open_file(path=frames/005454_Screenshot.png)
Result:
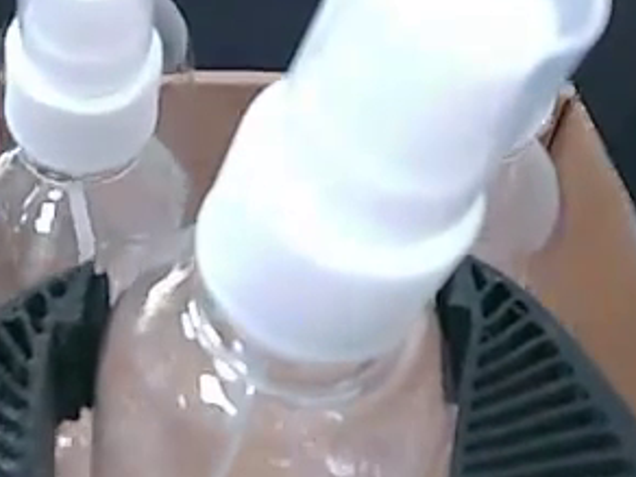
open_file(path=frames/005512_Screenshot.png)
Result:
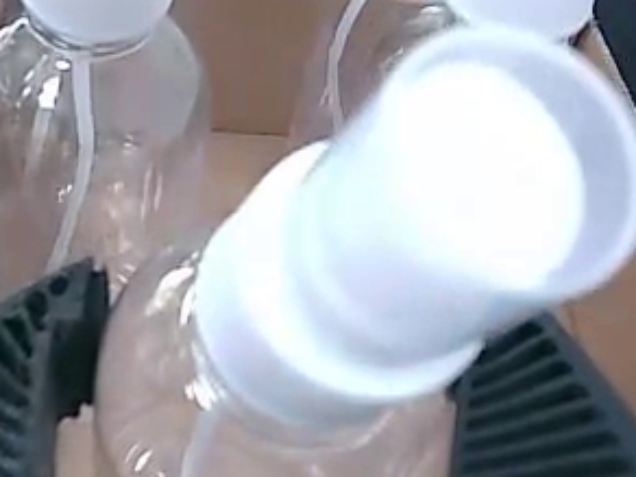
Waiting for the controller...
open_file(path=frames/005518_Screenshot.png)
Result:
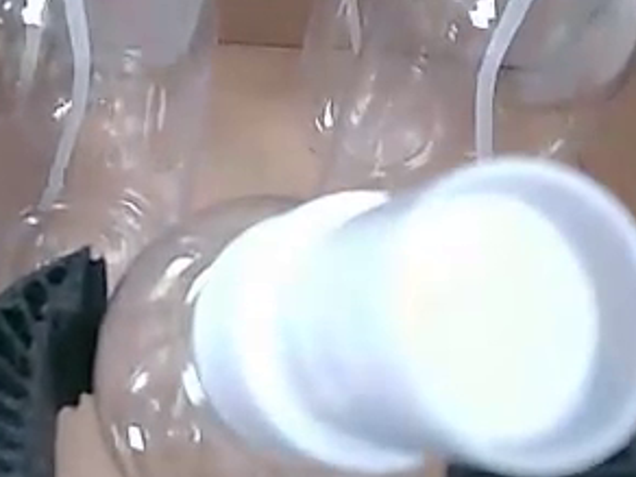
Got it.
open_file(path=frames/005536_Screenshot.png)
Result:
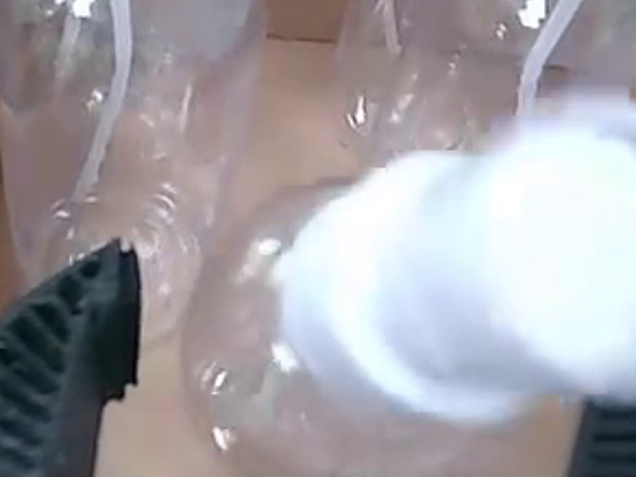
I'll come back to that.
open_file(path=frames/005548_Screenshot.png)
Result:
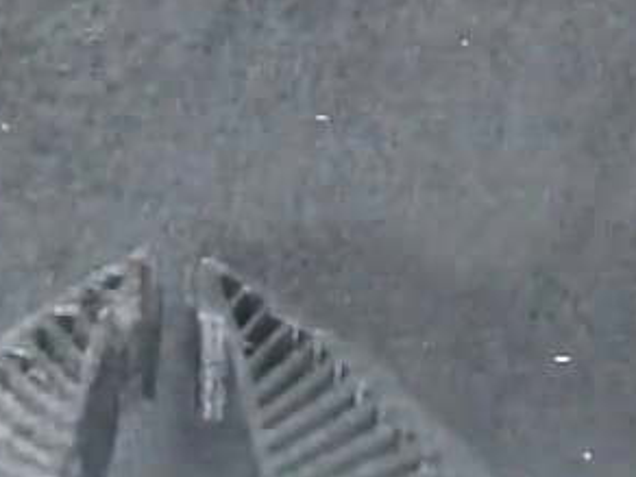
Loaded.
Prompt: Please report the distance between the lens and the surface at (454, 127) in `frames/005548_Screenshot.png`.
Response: 0.150 m

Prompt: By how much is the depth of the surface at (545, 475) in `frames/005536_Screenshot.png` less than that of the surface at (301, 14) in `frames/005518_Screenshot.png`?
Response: 0.045 m

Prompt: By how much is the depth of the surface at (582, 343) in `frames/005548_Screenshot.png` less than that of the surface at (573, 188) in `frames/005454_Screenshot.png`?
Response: 0.109 m

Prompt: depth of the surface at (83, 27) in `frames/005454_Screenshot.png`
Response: 0.126 m

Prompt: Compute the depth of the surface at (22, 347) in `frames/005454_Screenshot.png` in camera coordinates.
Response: 0.113 m

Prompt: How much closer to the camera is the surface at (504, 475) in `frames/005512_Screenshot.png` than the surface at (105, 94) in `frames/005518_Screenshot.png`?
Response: 0.041 m

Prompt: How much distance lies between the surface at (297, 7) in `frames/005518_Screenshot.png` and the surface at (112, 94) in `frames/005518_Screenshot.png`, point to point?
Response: 0.118 m

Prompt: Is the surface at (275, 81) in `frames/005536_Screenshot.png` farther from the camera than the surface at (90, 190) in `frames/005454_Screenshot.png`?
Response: yes

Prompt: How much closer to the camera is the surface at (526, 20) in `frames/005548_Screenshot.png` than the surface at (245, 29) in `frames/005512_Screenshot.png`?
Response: 0.096 m

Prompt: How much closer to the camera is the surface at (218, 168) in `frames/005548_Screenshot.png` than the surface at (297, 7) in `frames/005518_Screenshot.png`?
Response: 0.105 m

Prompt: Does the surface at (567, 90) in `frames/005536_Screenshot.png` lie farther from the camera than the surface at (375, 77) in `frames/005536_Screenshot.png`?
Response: no

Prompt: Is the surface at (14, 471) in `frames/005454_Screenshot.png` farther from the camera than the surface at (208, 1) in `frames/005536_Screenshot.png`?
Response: no

